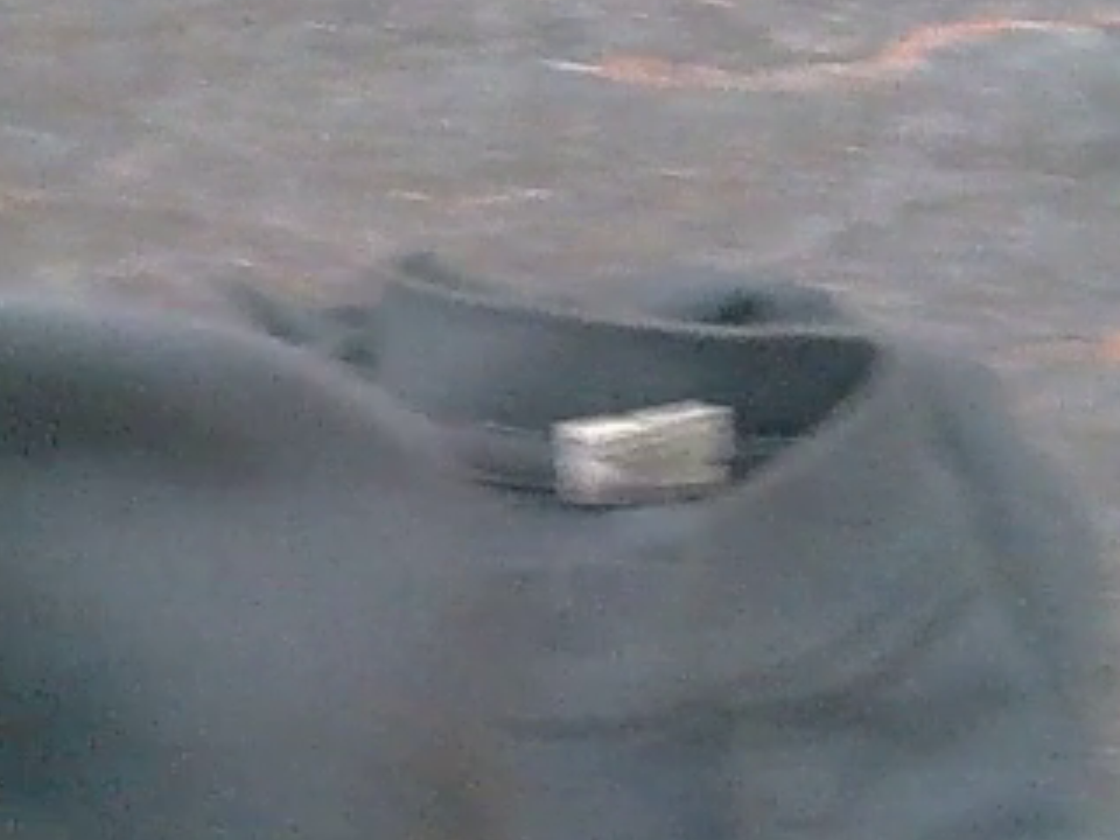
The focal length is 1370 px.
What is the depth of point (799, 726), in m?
0.249
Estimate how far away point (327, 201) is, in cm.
40.6
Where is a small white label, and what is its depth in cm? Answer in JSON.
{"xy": [666, 449], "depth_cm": 25.5}
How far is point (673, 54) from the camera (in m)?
0.392
